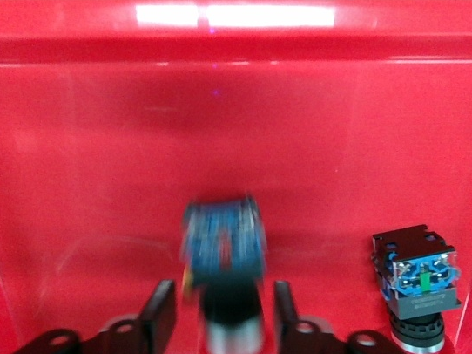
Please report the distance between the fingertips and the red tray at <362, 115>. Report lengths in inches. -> Roughly 4.6 in.
